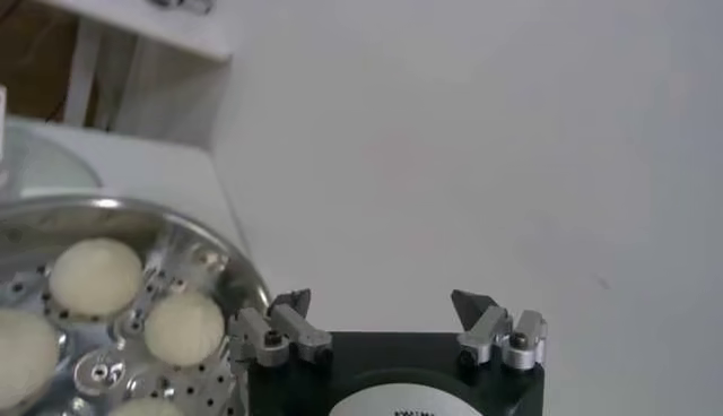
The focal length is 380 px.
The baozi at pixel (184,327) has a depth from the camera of 36.7 cm.
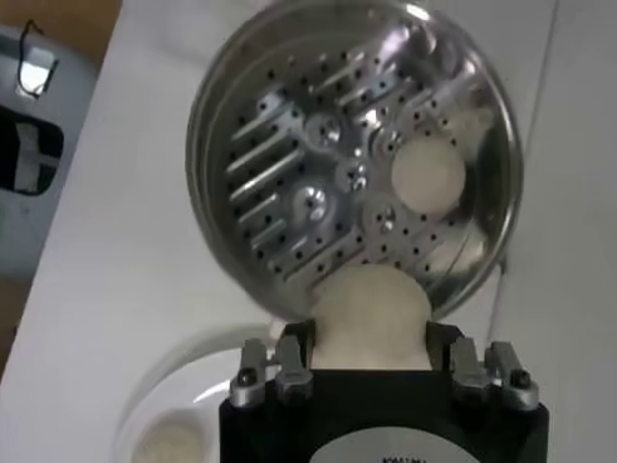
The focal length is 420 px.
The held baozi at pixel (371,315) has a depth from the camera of 21.7 cm.
